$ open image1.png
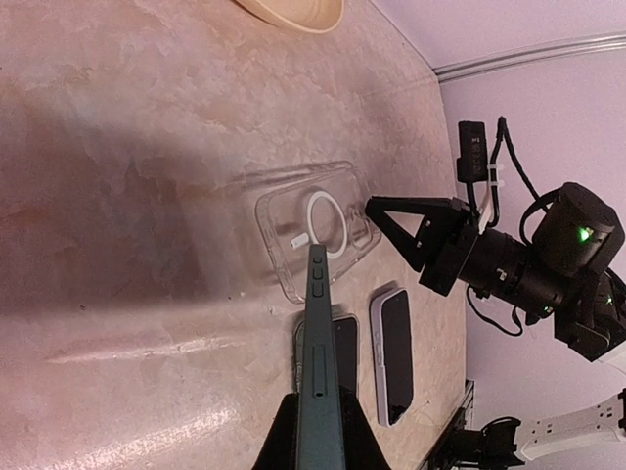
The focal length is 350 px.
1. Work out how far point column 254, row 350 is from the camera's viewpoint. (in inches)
8.4
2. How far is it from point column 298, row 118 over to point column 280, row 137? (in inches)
1.3
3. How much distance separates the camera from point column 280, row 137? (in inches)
10.0
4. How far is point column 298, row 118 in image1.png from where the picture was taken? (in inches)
10.8
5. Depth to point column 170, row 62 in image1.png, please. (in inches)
7.1
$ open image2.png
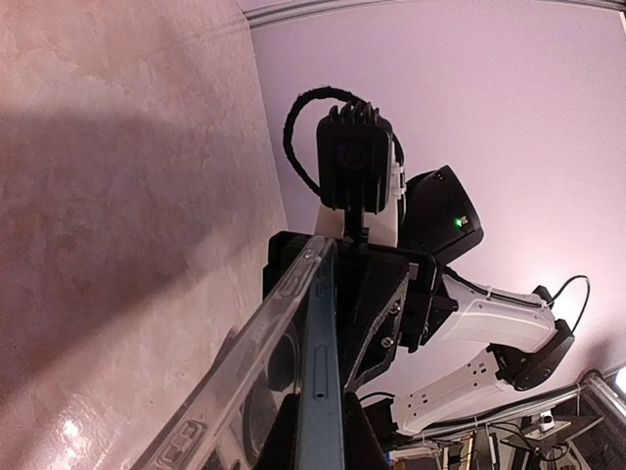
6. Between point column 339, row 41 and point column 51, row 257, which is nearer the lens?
point column 51, row 257
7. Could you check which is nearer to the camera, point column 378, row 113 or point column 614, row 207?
point column 378, row 113
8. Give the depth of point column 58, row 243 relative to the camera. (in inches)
4.4
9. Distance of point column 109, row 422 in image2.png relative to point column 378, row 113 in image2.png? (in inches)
7.4
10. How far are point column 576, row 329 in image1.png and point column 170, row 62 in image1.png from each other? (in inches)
14.4
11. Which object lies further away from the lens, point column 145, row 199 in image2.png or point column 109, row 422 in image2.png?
point column 145, row 199 in image2.png
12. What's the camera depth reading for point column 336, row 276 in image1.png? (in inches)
11.6
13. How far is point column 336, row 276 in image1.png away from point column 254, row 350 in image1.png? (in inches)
4.2
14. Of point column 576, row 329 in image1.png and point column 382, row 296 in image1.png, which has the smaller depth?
point column 576, row 329 in image1.png
